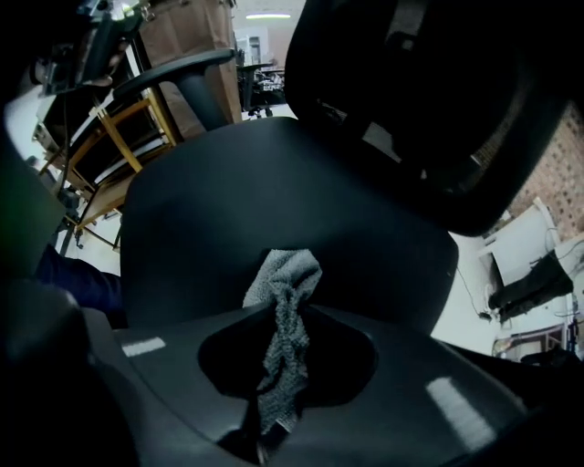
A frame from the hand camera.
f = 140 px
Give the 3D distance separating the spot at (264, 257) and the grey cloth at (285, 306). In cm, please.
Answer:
Around 4.7 centimeters, point to point.
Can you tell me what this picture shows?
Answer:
A gripper holds a crumpled grey cloth in front of a black office chair, with a wooden chair and other furniture in the room behind.
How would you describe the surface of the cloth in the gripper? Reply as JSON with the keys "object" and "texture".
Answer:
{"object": "cloth", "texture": "wrinkled and fuzzy"}
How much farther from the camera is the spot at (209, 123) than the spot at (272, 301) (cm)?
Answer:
The spot at (209, 123) is 14.9 centimeters farther back.
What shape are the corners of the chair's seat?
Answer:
The corners of the seat are rounded.
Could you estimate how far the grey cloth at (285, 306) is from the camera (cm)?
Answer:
Roughly 9.6 centimeters.
